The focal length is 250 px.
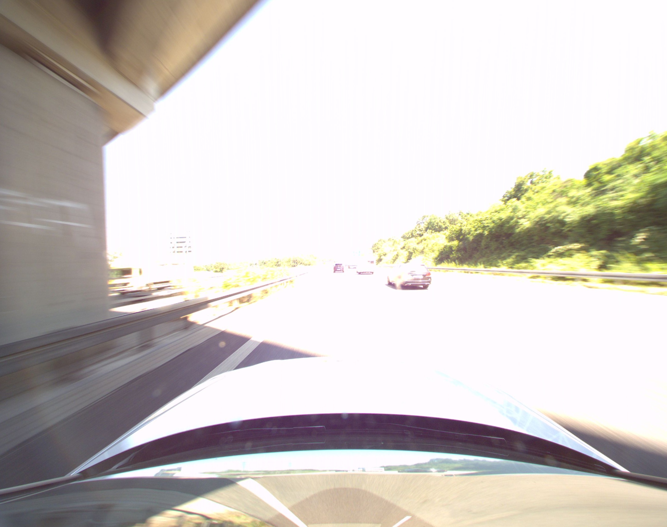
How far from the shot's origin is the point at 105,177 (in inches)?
185

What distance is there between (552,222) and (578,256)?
15.2 feet

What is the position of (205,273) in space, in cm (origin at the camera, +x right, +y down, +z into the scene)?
(-559, 47, 1052)

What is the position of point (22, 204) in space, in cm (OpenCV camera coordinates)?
(-432, -78, 342)

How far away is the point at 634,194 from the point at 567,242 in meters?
5.79

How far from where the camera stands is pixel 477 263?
30352mm

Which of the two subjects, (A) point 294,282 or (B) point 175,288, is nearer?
(B) point 175,288

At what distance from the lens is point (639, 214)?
15417 millimetres

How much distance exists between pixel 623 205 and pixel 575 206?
4.76m

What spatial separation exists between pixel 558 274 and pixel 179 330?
63.3 feet

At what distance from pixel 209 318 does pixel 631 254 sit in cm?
2103

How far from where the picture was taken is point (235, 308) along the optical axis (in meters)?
8.60

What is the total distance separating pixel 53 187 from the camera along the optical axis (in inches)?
149

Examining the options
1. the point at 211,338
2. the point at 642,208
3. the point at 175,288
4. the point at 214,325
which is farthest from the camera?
the point at 642,208

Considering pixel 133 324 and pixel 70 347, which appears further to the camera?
pixel 133 324

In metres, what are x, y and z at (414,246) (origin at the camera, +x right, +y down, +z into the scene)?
(18.61, -3.69, 61.12)

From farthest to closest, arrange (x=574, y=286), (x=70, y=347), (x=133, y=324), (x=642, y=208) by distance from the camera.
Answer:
(x=642, y=208)
(x=574, y=286)
(x=133, y=324)
(x=70, y=347)

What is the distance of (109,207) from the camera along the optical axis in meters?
4.72

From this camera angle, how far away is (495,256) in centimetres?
2838

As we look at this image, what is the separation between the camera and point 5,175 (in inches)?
127

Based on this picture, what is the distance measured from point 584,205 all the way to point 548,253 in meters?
4.40

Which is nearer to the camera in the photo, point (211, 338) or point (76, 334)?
point (76, 334)

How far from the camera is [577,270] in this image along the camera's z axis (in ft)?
50.5
